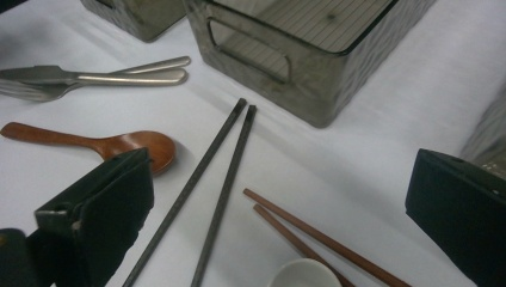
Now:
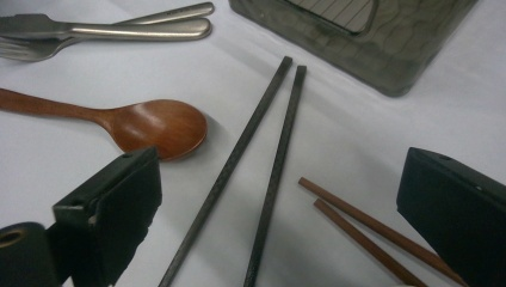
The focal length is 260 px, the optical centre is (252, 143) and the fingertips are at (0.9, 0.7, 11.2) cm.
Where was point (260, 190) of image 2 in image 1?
[214, 199]
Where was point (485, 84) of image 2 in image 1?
[386, 118]
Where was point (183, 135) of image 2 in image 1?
[158, 157]
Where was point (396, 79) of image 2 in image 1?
[320, 114]
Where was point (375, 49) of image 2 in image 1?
[303, 93]
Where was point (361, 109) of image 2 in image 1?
[295, 137]
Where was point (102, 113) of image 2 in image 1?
[96, 141]
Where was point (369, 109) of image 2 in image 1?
[301, 137]
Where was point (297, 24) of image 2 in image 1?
[251, 74]
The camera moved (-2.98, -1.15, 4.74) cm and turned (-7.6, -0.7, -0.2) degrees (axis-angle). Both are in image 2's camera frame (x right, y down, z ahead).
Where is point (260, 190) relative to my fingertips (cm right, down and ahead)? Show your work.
Same point in image 1: (214, 199)
Lens distortion: small
Without the rotation = (214, 199) rotated by (7.6, 0.7, 0.2) degrees = (218, 164)
Disparity in x = 218 − 260 = -42 px
Pixels from centre = 218 − 252 = -34 px
Depth = (focal length × move right − pixels from centre × move ahead) / disparity = (260 × (-2.98) − (-34) × 4.74) / (-42) = (-774.8 − (-161.16)) / (-42) = -613.64 / (-42) = 14.6 cm
Right of the camera = (x − centre x) × depth / focal length = (260 − 252) × 14.6 / 260 = 0.4 cm
Down from the camera = (y − centre y) × depth / focal length = (190 − 143) × 14.6 / 260 = 2.6 cm
From the fingertips = (right, down, depth) − fingertips = (0.4, 2.6, 14.6) − (0.9, 0.7, 11.2) = (-0.5, 1.9, 3.4) cm
Between the fingers? no
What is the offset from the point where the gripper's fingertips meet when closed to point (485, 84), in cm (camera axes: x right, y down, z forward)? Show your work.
Same point in image 1: (386, 118)
Lens distortion: small
Without the rotation = (386, 118) rotated by (7.6, 0.7, 0.2) degrees = (393, 83)
Disparity in x = 393 − 485 = -92 px
Pixels from centre = 393 − 252 = 141 px
Depth = (focal length × move right − pixels from centre × move ahead) / disparity = (260 × (-2.98) − 141 × 4.74) / (-92) = (-774.8 − 668.34) / (-92) = -1443.14 / (-92) = 15.7 cm
Right of the camera = (x − centre x) × depth / focal length = (485 − 252) × 15.7 / 260 = 14.1 cm
Down from the camera = (y − centre y) × depth / focal length = (84 − 143) × 15.7 / 260 = -3.6 cm
From the fingertips = (right, down, depth) − fingertips = (14.1, -3.6, 15.7) − (0.9, 0.7, 11.2) = (13.2, -4.3, 4.5) cm
Between the fingers? no
